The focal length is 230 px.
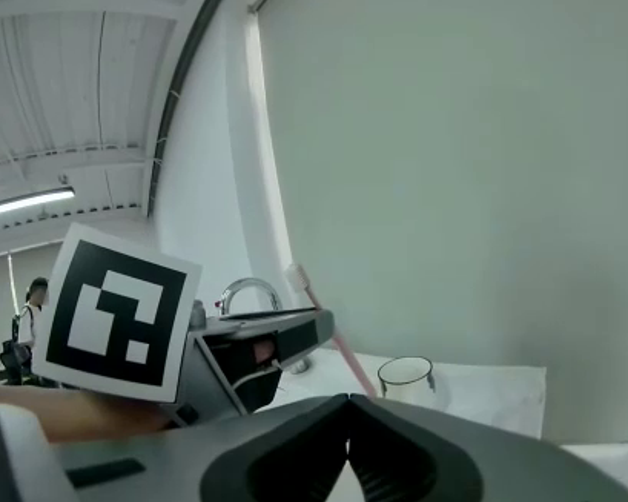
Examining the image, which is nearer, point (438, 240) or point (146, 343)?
point (146, 343)

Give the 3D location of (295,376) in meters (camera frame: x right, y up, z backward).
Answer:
(-0.050, -0.296, -0.503)

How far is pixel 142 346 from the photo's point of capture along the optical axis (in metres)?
0.082

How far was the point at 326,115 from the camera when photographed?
0.693 metres

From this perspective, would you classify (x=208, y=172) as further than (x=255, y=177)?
Yes

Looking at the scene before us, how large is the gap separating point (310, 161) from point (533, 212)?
64.2 centimetres

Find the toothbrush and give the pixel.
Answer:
(346,353)

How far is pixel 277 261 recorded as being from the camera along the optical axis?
2.852 feet

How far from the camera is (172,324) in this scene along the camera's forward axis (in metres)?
0.090

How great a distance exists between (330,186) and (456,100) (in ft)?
1.345

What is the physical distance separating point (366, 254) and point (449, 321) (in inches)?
11.09

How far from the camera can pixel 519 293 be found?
1.166 feet

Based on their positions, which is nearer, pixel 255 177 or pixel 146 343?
pixel 146 343

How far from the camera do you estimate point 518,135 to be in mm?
334

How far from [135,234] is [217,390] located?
4.641m

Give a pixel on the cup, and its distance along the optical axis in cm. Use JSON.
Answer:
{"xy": [406, 376], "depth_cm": 25.3}

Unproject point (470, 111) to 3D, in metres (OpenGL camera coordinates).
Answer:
(0.317, 0.309, -0.394)

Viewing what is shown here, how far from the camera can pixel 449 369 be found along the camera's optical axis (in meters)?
0.292

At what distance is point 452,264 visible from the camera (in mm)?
460
